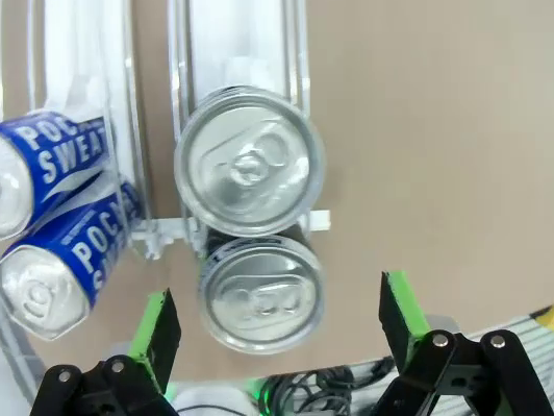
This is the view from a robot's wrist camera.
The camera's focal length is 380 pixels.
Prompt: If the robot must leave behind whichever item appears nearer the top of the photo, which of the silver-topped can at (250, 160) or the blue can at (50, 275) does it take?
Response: The blue can

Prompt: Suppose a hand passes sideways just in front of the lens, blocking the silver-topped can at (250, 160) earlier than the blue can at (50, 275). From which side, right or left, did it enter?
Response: Right

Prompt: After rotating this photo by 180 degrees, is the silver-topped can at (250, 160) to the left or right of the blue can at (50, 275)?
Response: Left

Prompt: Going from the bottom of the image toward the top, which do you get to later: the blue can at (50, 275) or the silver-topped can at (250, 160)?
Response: The silver-topped can

